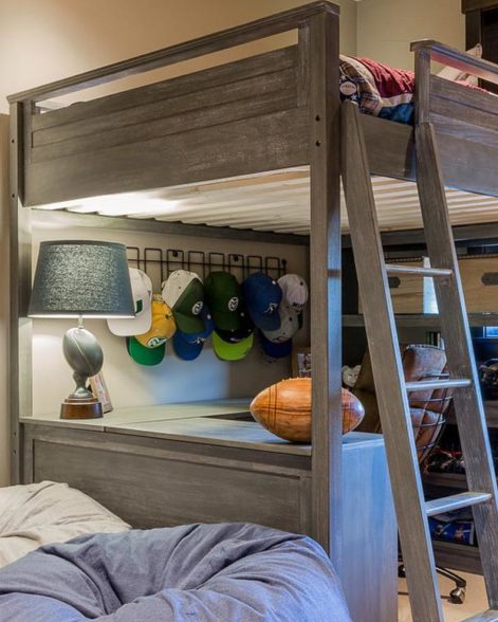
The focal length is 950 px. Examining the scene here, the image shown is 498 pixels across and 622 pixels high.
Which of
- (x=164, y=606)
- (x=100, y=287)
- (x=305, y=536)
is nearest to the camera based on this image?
(x=164, y=606)

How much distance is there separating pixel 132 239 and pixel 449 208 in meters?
1.30

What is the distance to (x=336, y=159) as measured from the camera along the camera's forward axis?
2.55m

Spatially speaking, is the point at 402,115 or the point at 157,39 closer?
the point at 402,115

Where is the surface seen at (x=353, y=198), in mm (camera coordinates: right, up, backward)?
(277, 297, -2539)

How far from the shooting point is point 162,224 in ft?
13.1

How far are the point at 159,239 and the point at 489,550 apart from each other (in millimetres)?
2053

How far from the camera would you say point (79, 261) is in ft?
10.7

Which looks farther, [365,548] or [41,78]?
[41,78]

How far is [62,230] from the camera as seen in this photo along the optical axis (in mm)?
3711

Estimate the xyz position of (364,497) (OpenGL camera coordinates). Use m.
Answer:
(0.33, -0.53, -2.69)

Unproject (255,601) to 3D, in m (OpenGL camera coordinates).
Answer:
(0.01, -0.63, -2.02)

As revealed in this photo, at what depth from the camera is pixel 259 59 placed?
2.69m

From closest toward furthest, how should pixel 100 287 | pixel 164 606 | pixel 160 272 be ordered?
pixel 164 606
pixel 100 287
pixel 160 272

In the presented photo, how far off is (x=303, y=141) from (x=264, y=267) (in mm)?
2007

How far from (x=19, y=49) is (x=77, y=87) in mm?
451

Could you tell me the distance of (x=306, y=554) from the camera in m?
2.33

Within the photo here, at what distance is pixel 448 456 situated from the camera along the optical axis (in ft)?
14.2

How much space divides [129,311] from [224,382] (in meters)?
1.14

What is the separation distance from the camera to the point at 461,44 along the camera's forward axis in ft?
15.4

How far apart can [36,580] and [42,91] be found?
1.85 meters

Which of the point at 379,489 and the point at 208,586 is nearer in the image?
the point at 208,586

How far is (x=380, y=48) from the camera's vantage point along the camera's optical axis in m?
5.05
